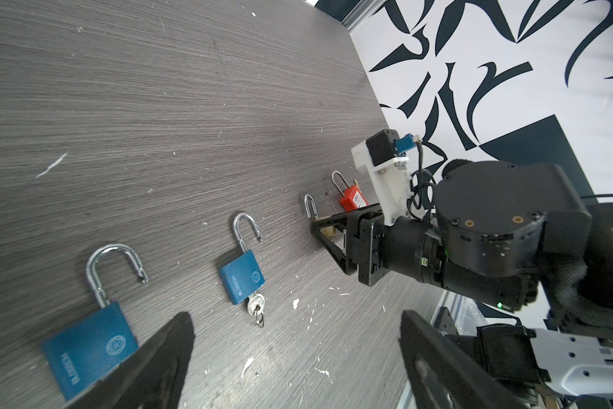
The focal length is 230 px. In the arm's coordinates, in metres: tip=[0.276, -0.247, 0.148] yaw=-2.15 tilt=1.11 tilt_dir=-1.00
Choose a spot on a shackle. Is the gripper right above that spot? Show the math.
Shackle: pixel (92, 274)
Spot straight below the gripper: (186, 328)
Error right in the picture ≈ -0.072 m
Error up in the picture ≈ 0.031 m
Picture right, in the arm's axes = (cos(yaw), sin(yaw)) = (cos(-2.15), sin(-2.15)) = (-0.547, -0.837)
Picture up, in the arm's axes = (-sin(yaw), cos(yaw)) = (0.837, -0.547)
Move = error right × picture right + error up × picture up = -0.072 × (-0.547, -0.837) + 0.031 × (0.837, -0.547) = (0.065, 0.043) m
Goal = tip + move = (0.276, -0.247) + (0.065, 0.043) = (0.341, -0.204) m
Length of the move = √(0.065² + 0.043²) = 0.078 m
Lined up (within 0.02 m)? 0.078 ≥ 0.02, so no
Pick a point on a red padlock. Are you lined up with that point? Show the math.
Red padlock: pixel (352, 200)
Spot straight below the gripper: (186, 328)
Error right in the picture ≈ 0.218 m
Error up in the picture ≈ 0.168 m
Picture right, in the arm's axes = (cos(yaw), sin(yaw)) = (cos(-2.15), sin(-2.15)) = (-0.547, -0.837)
Picture up, in the arm's axes = (-sin(yaw), cos(yaw)) = (0.837, -0.547)
Move = error right × picture right + error up × picture up = 0.218 × (-0.547, -0.837) + 0.168 × (0.837, -0.547) = (0.021, -0.274) m
Goal = tip + move = (0.276, -0.247) + (0.021, -0.274) = (0.297, -0.521) m
Length of the move = √(0.021² + (-0.274)²) = 0.275 m
Lined up (within 0.02 m)? 0.275 ≥ 0.02, so no
